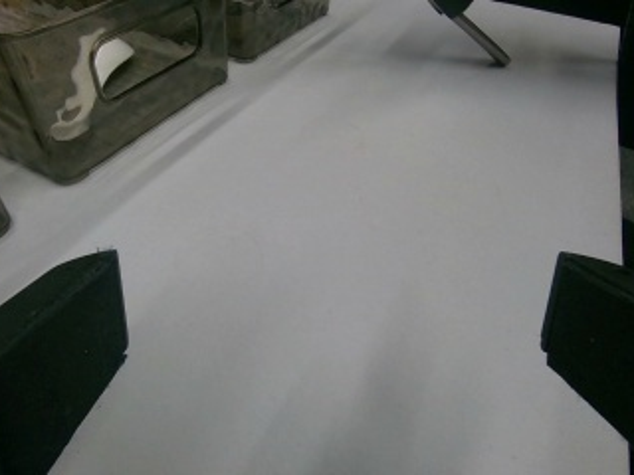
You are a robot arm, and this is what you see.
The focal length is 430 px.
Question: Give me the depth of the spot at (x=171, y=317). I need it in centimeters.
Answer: Roughly 17.3 cm.

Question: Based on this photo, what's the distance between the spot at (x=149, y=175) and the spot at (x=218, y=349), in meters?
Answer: Roughly 0.116 m.

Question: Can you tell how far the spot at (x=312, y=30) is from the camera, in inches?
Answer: Roughly 15.4 in.

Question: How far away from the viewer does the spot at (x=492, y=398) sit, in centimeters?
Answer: Roughly 16.3 cm.

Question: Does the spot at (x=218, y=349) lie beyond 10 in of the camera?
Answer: No.

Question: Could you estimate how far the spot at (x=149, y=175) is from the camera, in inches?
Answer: Roughly 9.1 in.

